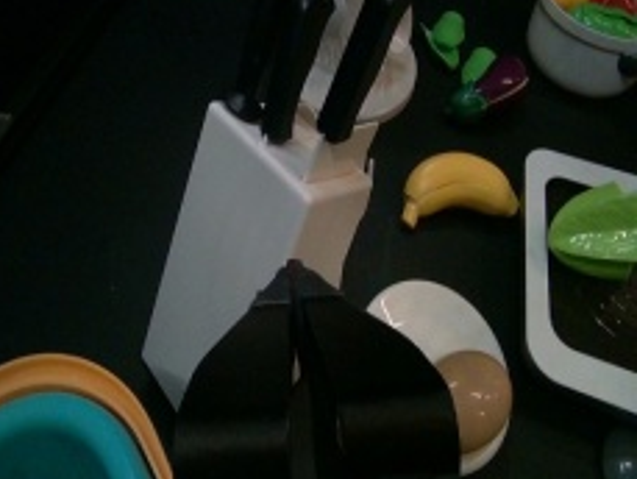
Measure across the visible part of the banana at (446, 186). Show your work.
Real span ≈ 7.8 cm
Opposite edges: (404, 192), (506, 180)
Apparent span = √((506 − 404)² + (192 − 180)²) = 103 px
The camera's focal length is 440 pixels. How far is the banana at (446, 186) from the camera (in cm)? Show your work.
Depth = focal length × real span ÷ apparent span = 440 × 7.8 ÷ 103 = 33.3 cm
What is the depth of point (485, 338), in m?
0.288
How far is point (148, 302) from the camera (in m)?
0.308
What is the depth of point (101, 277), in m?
0.318
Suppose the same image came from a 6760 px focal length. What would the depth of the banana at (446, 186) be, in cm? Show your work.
Depth = focal length × real span ÷ apparent span = 6760 × 7.8 ÷ 103 = 511.9 cm
